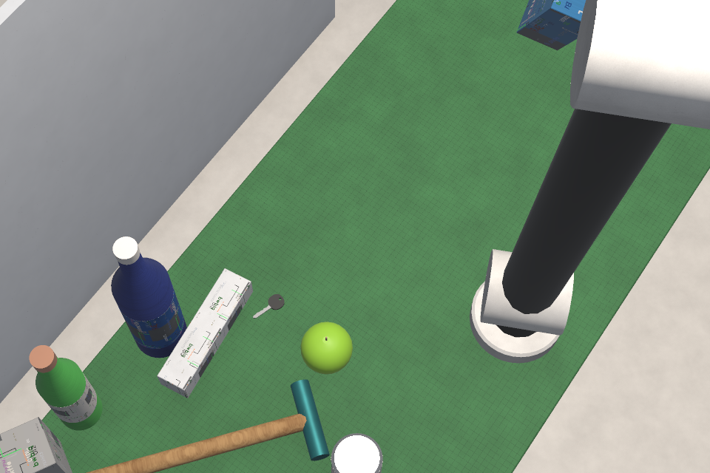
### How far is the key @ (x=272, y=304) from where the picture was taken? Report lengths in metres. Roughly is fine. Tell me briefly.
About 1.6m from the camera.

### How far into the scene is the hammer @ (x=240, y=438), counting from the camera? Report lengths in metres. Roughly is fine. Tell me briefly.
Estimated at 1.5m.

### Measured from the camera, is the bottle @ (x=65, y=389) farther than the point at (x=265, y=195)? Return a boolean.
false

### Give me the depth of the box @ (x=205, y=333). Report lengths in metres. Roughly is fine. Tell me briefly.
Estimated at 1.6m.

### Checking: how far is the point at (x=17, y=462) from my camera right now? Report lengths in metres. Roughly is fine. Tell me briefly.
1.4m, roughly.

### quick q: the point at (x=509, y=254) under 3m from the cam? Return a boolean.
true

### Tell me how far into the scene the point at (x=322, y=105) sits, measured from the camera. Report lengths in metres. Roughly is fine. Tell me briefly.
Its depth is about 1.8m.

